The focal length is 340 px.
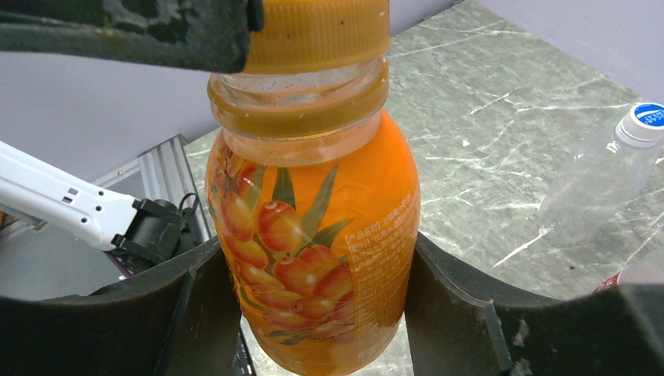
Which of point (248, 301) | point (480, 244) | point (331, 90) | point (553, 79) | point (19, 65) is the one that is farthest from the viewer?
point (553, 79)

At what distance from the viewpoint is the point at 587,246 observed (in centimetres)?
43.0

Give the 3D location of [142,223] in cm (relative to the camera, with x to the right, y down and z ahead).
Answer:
(-23.9, 4.5, 41.3)

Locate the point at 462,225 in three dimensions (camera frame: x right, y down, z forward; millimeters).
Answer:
(176, 55, 479)

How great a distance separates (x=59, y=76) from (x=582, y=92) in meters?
0.84

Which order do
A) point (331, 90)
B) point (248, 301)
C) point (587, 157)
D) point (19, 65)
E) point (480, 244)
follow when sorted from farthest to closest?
point (19, 65), point (480, 244), point (587, 157), point (248, 301), point (331, 90)

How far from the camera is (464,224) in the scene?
0.48 m

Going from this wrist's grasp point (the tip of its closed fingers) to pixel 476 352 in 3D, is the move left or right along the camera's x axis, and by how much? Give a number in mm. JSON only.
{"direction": "right", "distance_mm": 32}

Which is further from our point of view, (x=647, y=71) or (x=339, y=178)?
(x=647, y=71)

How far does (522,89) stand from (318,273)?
63.3cm

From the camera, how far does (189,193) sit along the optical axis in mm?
610

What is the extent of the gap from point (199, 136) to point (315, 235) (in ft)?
2.40

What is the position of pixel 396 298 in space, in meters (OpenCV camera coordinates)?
(0.018, 0.035, 0.105)

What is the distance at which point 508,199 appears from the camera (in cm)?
48.6

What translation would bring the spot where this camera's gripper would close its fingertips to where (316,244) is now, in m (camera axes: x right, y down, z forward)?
(0.001, -0.006, -0.074)

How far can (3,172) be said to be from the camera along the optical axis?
12.81 inches

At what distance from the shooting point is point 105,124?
0.62m

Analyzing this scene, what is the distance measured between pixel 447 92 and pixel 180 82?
19.46 inches

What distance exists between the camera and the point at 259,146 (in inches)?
2.76

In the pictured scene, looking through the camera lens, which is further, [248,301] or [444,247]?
[444,247]

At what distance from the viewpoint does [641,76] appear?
52.2 cm

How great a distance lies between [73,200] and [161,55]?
1.365 ft

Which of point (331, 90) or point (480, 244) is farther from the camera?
point (480, 244)

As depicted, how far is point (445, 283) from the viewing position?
82 millimetres

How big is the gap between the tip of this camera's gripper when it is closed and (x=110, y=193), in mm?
358

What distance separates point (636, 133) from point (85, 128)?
2.547ft

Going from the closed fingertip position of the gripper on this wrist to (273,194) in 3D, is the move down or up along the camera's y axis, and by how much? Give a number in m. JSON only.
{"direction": "up", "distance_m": 0.017}
